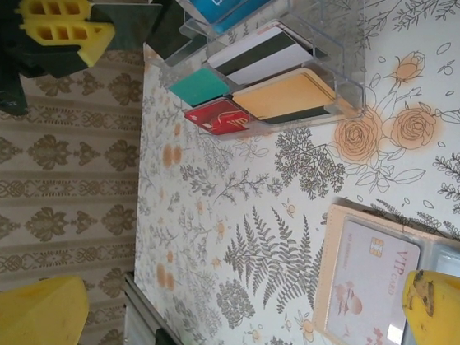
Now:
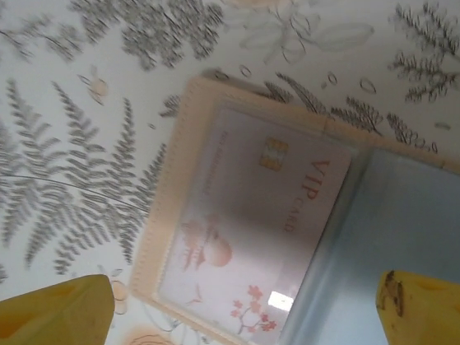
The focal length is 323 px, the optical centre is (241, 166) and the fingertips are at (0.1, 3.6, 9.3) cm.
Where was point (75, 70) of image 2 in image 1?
[280, 200]
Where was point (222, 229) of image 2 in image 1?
[355, 290]
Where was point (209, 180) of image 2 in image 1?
[345, 261]
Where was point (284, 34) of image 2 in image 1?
[376, 176]
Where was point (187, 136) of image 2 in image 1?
[332, 236]
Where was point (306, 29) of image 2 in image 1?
[388, 173]
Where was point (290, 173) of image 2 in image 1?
[387, 258]
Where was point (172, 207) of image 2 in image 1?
[329, 276]
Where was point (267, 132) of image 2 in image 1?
[372, 234]
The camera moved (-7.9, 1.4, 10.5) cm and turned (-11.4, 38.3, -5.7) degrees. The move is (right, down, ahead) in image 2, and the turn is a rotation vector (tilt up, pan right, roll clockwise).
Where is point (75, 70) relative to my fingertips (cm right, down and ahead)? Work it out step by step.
Match in image 1: (280, 200)
Lens distortion: small
Without the rotation = (280, 200) rotated by (11.4, -38.3, 5.7) degrees = (43, 125)
Parallax in y = 125 - 70 = 55 px
Pixels from centre = 125 - 166 = -41 px
Depth = (focal length * move down - pixels from centre * move ahead) / parallax = (323 * 1.4 - (-41) * 10.5) / 55 = (452.2 - (-430.5)) / 55 = 882.7 / 55 = 16.0 cm
Right of the camera = (x - centre x) * depth / focal length = (75 - 241) * 16.0 / 323 = -8.2 cm
Down from the camera = (y - centre y) * depth / focal length = (70 - 166) * 16.0 / 323 = -4.8 cm
Offset = (right, down, depth) - fingertips = (-8.2, -4.8, 16.0) - (0.1, 3.6, 9.3) = (-8.3, -8.4, 6.7) cm
If I closed now, would that point be between the fingertips? no
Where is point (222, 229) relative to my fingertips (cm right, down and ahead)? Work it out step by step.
Match in image 1: (355, 290)
Lens distortion: small
Without the rotation = (355, 290) rotated by (11.4, -38.3, 5.7) degrees = (121, 218)
Parallax in x = 121 - 222 = -101 px
Pixels from centre = 121 - 241 = -120 px
Depth = (focal length * move right - pixels from centre * move ahead) / parallax = (323 * (-7.9) - (-120) * 10.5) / (-101) = (-2551.7 - (-1260)) / (-101) = -1291.7 / (-101) = 12.8 cm
Right of the camera = (x - centre x) * depth / focal length = (222 - 241) * 12.8 / 323 = -0.8 cm
Down from the camera = (y - centre y) * depth / focal length = (229 - 166) * 12.8 / 323 = 2.5 cm
Offset = (right, down, depth) - fingertips = (-0.8, 2.5, 12.8) - (0.1, 3.6, 9.3) = (-0.9, -1.1, 3.5) cm
If I closed now, would that point be between the fingertips? no
